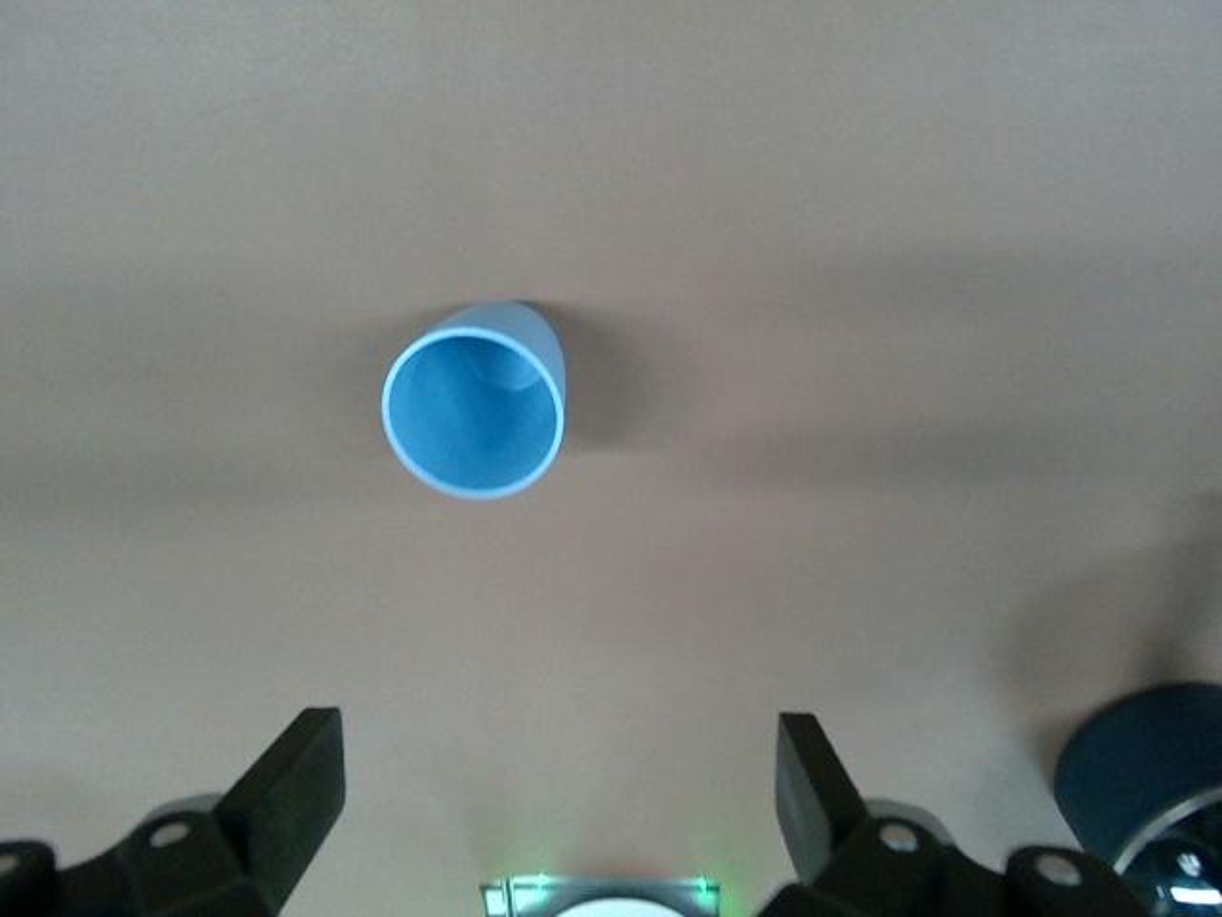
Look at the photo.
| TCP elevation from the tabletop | 0.275 meters |
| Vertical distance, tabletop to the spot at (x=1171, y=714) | 0.023 meters |
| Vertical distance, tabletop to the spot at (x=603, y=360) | 0.000 meters |
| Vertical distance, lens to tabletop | 0.397 meters |
